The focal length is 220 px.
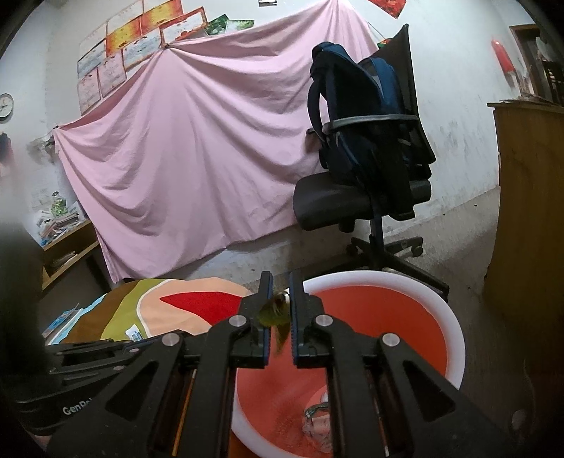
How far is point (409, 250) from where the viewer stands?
994 millimetres

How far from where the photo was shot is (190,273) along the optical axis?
1191 mm

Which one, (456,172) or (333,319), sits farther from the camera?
(456,172)

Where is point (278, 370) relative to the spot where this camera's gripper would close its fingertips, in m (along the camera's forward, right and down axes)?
(0.113, -0.001, 0.158)

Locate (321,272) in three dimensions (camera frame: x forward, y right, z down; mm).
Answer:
(1120, 233, 257)

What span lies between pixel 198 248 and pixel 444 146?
1.66 metres

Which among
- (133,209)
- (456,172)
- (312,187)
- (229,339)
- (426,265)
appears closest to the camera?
(229,339)

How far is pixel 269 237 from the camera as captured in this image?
115.4 centimetres

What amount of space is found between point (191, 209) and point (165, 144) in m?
0.37

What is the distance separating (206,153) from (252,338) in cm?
103.5

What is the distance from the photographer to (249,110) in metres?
0.92

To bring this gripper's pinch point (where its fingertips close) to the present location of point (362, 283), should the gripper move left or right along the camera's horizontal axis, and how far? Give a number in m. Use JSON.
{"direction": "right", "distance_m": 0.124}

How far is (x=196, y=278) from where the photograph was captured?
1.21 meters

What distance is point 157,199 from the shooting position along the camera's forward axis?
99.0 cm

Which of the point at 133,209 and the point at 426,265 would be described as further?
the point at 133,209

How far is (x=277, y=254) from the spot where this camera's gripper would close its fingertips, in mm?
1070

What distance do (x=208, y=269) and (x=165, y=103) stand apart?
3.120ft

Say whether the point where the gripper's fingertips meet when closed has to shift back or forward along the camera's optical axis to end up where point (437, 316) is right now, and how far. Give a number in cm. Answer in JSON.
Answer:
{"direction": "forward", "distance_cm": 5.5}

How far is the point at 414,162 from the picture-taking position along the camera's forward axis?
0.50m

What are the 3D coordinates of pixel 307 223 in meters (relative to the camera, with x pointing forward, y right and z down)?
(0.569, 0.078, -0.002)

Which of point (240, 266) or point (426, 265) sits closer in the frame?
point (426, 265)

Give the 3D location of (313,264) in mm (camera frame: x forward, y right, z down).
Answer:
(1220, 202, 228)

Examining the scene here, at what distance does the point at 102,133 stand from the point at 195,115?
0.57 m

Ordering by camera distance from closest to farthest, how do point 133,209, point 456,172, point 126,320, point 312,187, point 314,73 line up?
1. point 126,320
2. point 314,73
3. point 312,187
4. point 133,209
5. point 456,172

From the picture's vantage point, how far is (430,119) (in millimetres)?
984

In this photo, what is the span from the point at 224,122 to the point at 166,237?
0.67 m

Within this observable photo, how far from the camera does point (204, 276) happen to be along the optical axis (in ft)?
3.96
